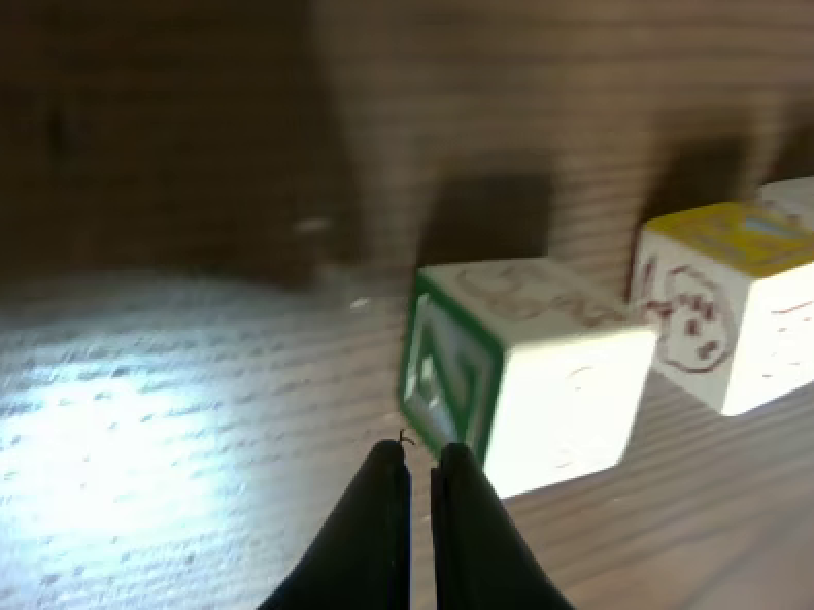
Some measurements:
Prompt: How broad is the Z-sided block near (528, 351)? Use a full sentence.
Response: Measured across, the Z-sided block near (528, 351) comes to 4.1 centimetres.

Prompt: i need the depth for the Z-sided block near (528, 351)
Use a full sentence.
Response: The Z-sided block near (528, 351) sits 9.7 centimetres from the camera.

